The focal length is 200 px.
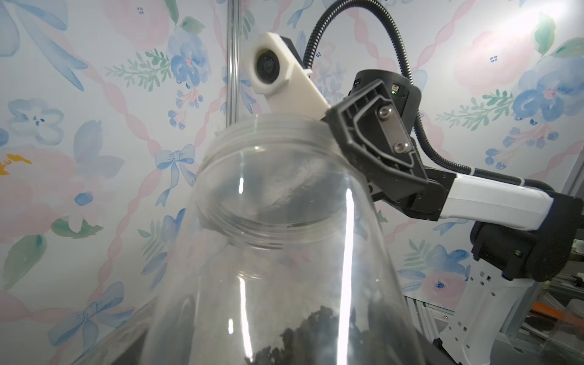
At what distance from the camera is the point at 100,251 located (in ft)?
1.56

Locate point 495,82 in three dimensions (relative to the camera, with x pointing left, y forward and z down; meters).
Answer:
(-0.525, 0.515, -0.246)

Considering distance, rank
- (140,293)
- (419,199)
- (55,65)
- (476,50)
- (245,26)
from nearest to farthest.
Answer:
1. (419,199)
2. (55,65)
3. (476,50)
4. (140,293)
5. (245,26)

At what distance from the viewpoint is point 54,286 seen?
0.41 metres

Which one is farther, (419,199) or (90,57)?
(90,57)

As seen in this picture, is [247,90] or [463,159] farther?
[247,90]

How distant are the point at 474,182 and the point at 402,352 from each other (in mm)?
247

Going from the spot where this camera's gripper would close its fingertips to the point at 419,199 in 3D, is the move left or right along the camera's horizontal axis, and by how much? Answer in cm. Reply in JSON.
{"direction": "right", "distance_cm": 13.9}

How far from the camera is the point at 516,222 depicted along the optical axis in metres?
0.26

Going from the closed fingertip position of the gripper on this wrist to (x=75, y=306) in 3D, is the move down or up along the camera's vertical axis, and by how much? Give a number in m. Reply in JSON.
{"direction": "down", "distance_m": 0.195}

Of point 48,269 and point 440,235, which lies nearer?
point 48,269

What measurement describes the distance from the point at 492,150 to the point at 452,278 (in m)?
0.38

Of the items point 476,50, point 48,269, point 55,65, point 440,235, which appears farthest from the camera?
point 440,235

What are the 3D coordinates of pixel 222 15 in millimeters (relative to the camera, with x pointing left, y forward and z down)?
(219, 680, -535)

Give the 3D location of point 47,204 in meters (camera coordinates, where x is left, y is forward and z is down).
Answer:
(0.450, 0.380, 0.032)

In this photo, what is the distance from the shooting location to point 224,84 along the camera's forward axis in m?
0.75

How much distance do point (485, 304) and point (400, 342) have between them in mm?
432

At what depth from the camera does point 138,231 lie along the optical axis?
21.79 inches

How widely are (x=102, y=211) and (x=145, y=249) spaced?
0.529ft

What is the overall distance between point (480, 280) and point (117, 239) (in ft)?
2.54

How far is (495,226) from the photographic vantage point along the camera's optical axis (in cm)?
33.3

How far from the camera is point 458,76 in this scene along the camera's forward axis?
0.54 m

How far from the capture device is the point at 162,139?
0.57 meters

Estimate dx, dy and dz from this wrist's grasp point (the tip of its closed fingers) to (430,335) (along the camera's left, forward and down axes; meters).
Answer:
(-0.413, 0.494, 0.355)

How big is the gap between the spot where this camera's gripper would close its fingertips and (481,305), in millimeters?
449

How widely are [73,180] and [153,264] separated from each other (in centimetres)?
30.5

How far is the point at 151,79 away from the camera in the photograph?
51.5 cm
